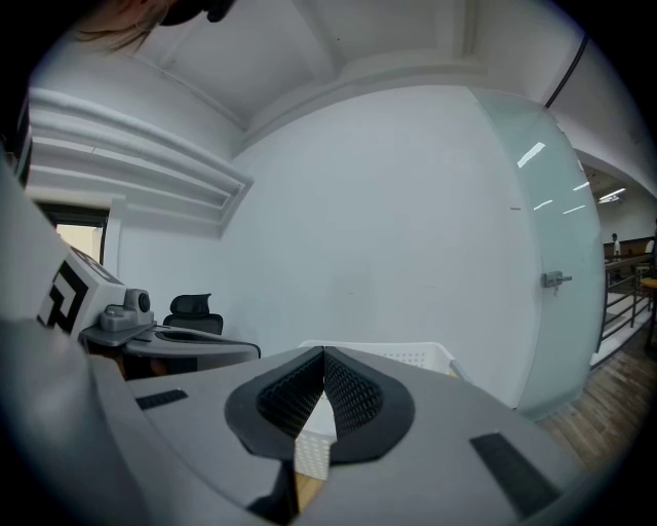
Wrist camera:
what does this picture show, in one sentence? it's a fisheye view from a gripper in a white room, with a white basket in front of it and a glass door off to the right.
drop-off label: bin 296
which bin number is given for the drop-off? bin 296
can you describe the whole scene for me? a grey gripper with black textured jaws is in the foreground, with a white perforated basket just beyond it. behind that there's a plain white wall, a black office chair on the left and a frosted glass door on the right. past the door you can see a wooden-looking floor and some railings.
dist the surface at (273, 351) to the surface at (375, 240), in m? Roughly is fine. roughly 1.09 metres
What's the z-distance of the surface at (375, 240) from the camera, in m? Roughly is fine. roughly 0.83 metres
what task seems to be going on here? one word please unclear
